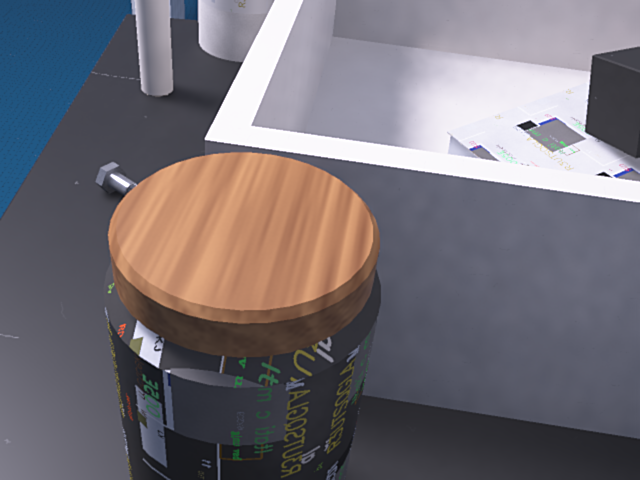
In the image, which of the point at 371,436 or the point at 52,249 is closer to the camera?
the point at 371,436

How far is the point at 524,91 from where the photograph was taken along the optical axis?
0.558 metres

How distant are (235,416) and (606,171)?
1.065ft

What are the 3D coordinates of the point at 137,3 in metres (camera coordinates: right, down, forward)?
(-0.122, -0.158, 0.462)

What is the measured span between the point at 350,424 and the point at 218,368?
0.184ft

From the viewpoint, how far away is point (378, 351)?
0.289m

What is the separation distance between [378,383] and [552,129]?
233 mm

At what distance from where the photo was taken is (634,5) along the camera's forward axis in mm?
561

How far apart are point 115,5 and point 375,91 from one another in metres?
2.694

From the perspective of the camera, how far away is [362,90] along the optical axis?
20.98 inches

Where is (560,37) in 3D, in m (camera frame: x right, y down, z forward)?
(0.204, -0.172, 0.585)

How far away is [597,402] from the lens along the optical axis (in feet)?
0.957

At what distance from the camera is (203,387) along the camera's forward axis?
159 millimetres

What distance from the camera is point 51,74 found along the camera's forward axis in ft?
7.835

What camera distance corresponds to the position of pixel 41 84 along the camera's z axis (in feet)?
7.634

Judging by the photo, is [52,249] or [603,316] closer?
[603,316]

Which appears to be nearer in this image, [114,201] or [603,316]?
[603,316]
